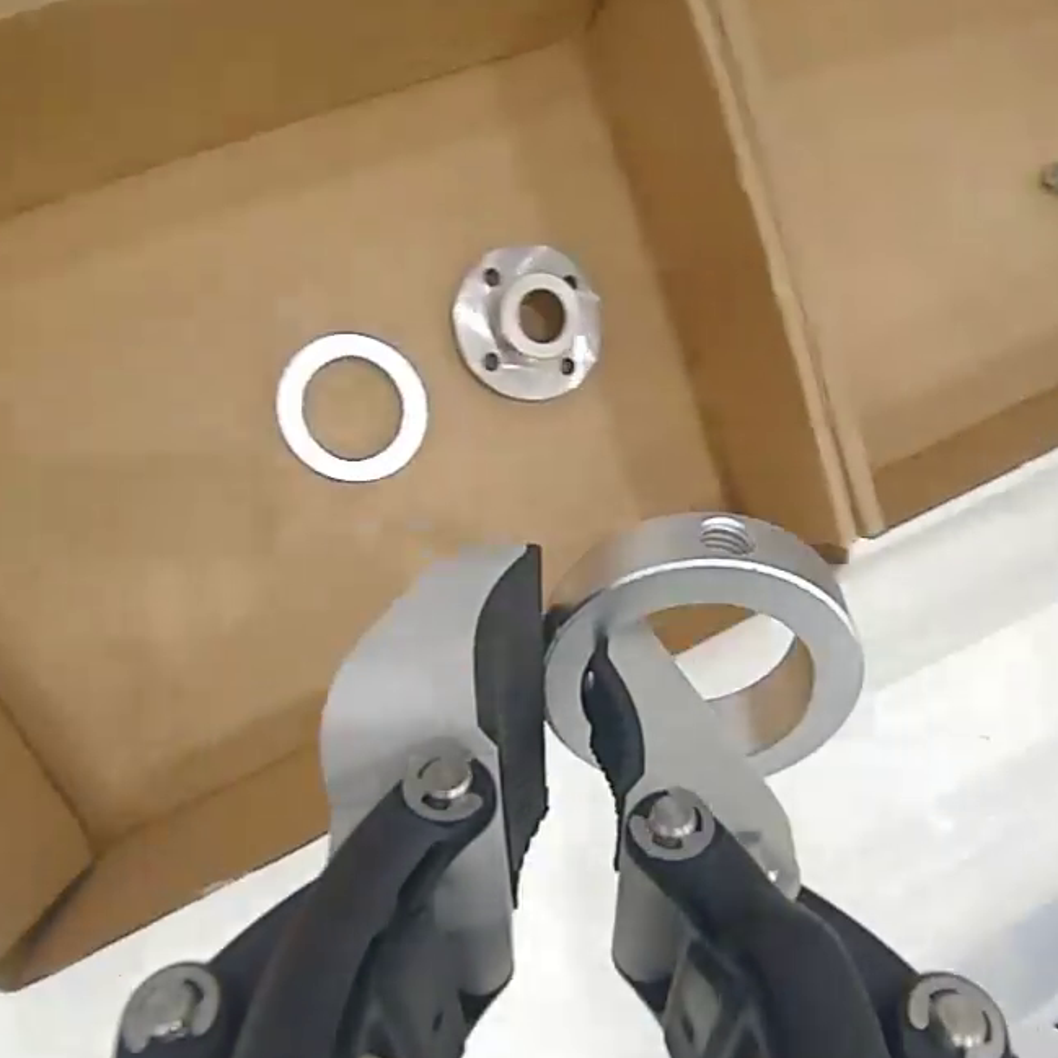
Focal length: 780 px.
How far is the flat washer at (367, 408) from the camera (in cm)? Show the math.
Real size ≈ 5.2 cm
Edge pixels: (274, 408), (427, 408)
Size in the image = 427 - 274 = 153 px
Depth = focal length · real size / size in the image = 780 · 5.2 / 153 = 26.5 cm
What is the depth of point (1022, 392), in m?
0.37
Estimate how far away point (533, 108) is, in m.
0.28
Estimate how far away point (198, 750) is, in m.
0.28
